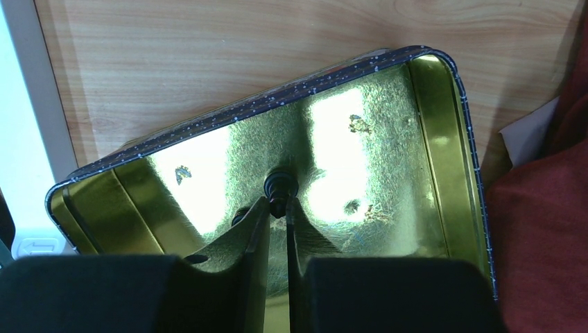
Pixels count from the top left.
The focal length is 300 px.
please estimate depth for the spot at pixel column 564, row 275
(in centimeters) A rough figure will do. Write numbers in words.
Fifteen centimetres
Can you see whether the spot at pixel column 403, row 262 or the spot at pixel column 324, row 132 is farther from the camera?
The spot at pixel column 324, row 132
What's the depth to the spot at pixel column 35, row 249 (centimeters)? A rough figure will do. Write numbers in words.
Sixteen centimetres
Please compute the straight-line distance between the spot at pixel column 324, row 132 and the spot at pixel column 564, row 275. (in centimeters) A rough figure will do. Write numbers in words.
Fourteen centimetres
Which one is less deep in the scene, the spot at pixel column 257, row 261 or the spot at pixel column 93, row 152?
The spot at pixel column 257, row 261
